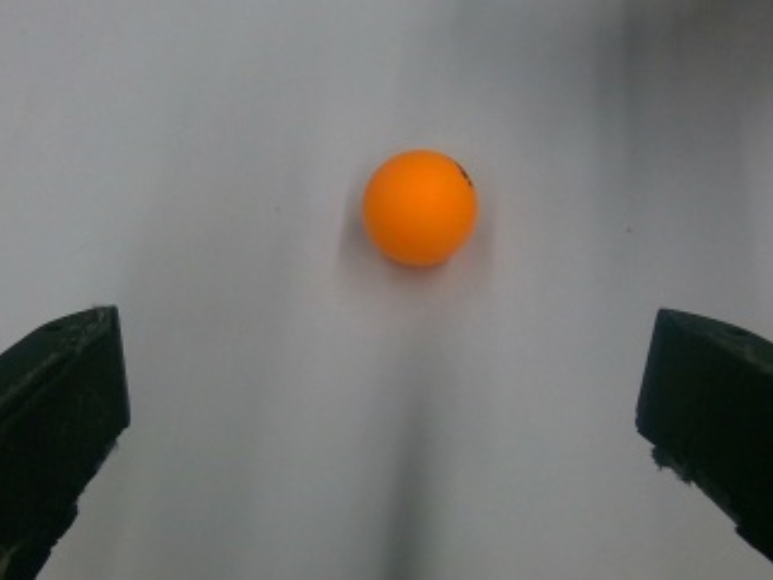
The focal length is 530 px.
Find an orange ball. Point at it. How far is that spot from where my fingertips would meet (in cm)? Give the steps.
Where the fingertips would meet: pixel (380, 325), depth ≈ 11.4 cm
Orange ball: pixel (419, 211), depth ≈ 17.2 cm
Ahead = object depth − fingertip depth = 17.2 − 11.4 = 5.8 cm
Right of the fingertips ≈ 1.8 cm
Down from the fingertips ≈ -3.3 cm
Distance = √(ahead² + right² + down²) = √(5.8² + 1.8² + (-3.3)²) = 6.9 cm
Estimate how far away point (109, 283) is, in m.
0.22
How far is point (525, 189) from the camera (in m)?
0.21
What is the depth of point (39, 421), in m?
0.06
